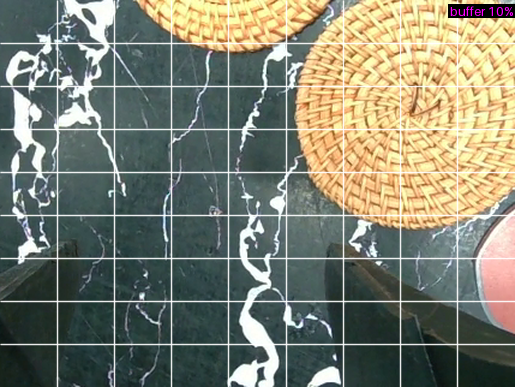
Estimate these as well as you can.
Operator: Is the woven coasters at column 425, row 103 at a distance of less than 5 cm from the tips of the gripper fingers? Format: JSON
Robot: {"estimate": false}
